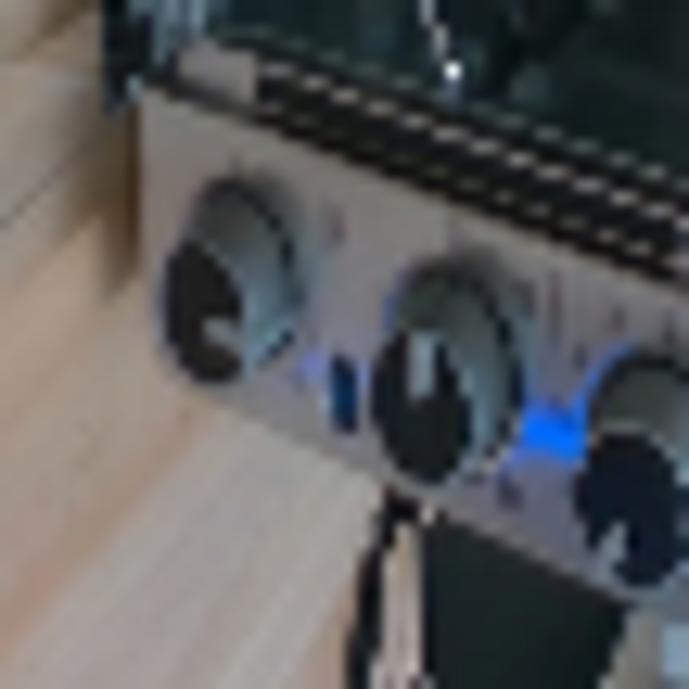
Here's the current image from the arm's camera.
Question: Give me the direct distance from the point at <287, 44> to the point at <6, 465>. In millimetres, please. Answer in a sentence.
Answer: A straight line from the point at <287, 44> to the point at <6, 465> would be 124 mm long.

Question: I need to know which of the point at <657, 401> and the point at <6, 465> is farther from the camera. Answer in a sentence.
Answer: Comparing how far the point at <657, 401> and the point at <6, 465> are from the camera, the farther is the point at <6, 465>.

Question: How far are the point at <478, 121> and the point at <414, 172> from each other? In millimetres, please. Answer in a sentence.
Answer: The Euclidean distance from the point at <478, 121> to the point at <414, 172> measures 20 mm.

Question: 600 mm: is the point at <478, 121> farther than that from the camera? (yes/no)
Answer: no

